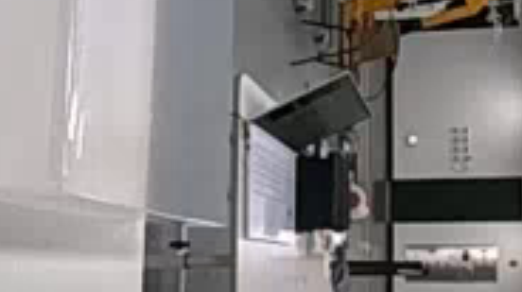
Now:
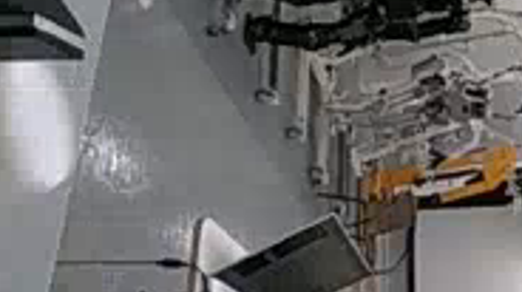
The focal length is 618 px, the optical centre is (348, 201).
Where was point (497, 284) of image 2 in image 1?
[473, 108]
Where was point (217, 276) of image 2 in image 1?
[254, 121]
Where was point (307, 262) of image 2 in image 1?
[324, 109]
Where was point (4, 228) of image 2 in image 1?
[190, 120]
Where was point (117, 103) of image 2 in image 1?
out of view
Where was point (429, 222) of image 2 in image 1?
[410, 47]
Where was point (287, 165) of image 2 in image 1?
out of view
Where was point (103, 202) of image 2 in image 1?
hidden
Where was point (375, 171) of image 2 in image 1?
out of view
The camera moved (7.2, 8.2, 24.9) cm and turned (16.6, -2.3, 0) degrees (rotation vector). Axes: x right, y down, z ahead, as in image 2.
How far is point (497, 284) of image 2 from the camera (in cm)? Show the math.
In image 1: (473, 108)
Lens distortion: small
Without the rotation = (473, 108) rotated by (-16.6, 2.3, 0) degrees = (499, 288)
Parallax in y = 288 - 284 = 4 px, too small to triangulate
Depth by eye ≈ 684.5 cm
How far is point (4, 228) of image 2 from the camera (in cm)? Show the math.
In image 1: (190, 120)
Lens distortion: small
Without the rotation = (190, 120) rotated by (-16.6, 2.3, 0) degrees = (216, 300)
Parallax in x = 216 - 4 = 212 px
Pixels from centre = 216 - 348 = -132 px
Depth = (focal length · move right - pixels from centre · move ahead) / parallax = (618 · 7.2 - (-132) · 24.9) / 212 = (4449.6 - (-3286.8)) / 212 = 7736.4 / 212 = 36.5 cm
